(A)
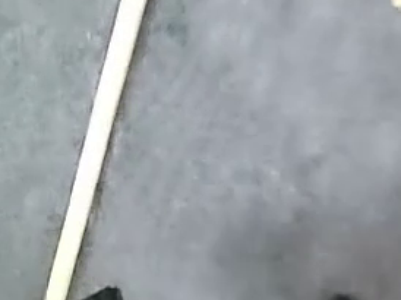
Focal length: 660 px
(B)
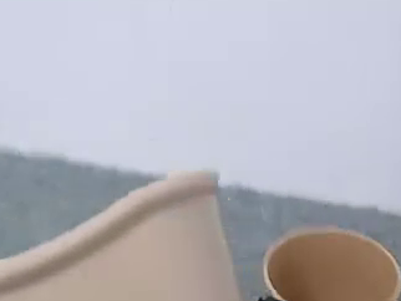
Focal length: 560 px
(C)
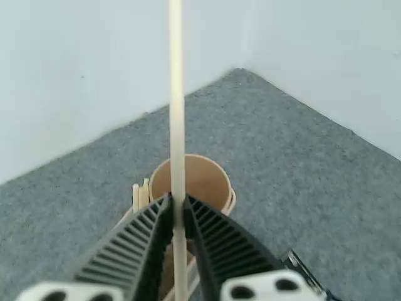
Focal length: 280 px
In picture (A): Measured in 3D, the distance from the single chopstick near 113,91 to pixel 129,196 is 2.9 centimetres.
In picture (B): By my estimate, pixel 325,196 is 48.3 centimetres from the camera.
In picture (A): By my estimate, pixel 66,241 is 18.1 centimetres from the camera.
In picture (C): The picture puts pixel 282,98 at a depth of 67.4 centimetres.
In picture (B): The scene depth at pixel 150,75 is 50.4 centimetres.
